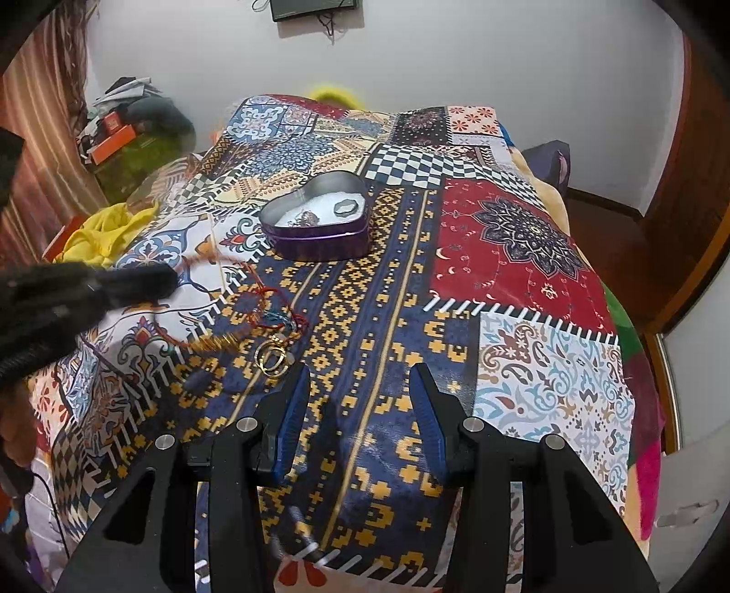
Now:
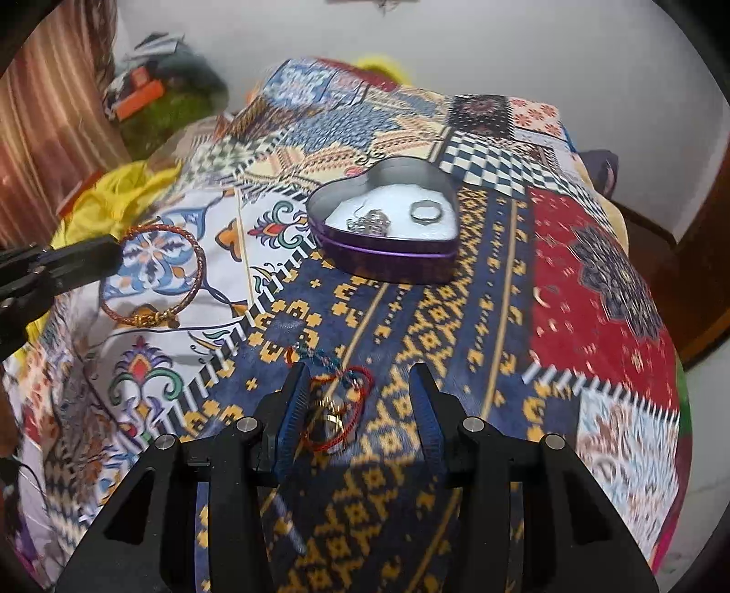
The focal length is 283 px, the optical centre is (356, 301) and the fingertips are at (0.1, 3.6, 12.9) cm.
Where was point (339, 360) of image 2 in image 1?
[285, 314]
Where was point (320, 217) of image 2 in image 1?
[270, 223]
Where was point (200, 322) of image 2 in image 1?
[186, 305]
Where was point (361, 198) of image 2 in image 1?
[300, 207]
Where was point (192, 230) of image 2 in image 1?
[177, 245]
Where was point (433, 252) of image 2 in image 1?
[346, 232]
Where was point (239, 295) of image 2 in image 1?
[214, 286]
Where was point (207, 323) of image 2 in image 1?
[192, 305]
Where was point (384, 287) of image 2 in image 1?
[318, 265]
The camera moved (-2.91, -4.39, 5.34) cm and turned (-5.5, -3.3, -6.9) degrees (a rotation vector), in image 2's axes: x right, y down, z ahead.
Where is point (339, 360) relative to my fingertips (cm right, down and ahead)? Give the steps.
Match in image 1: (285, 314)
Lens distortion: small
Corrected for the turn = (285, 314) rotated by (5.5, 3.3, 6.9) degrees = (303, 279)
Disparity in y = 279 - 360 = -81 px
Pixels from centre = 279 - 301 = -22 px
Depth = (focal length * move down - pixels from centre * move ahead) / disparity = (283 * (-4.39) - (-22) * 5.34) / (-81) = (-1242.37 - (-117.48)) / (-81) = -1124.89 / (-81) = 13.9 cm
Right of the camera = (x - centre x) * depth / focal length = (339 - 356) * 13.9 / 283 = -0.8 cm
Down from the camera = (y - centre y) * depth / focal length = (360 - 301) * 13.9 / 283 = 2.9 cm
From the fingertips = (right, down, depth) - fingertips = (-0.8, 2.9, 13.9) - (0.1, 3.6, 12.9) = (-0.9, -0.7, 1.0) cm
Between the fingers? maybe
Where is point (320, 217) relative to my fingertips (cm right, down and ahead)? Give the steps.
Match in image 1: (270, 223)
Lens distortion: too large to triangulate
Depth by eye: about 17.5 cm
Right of the camera: about -2.3 cm
Down from the camera: about -5.4 cm
From the fingertips = (right, down, depth) - fingertips = (-2.3, -5.4, 17.5) - (0.1, 3.6, 12.9) = (-2.4, -9.0, 4.6) cm
Between the fingers? no
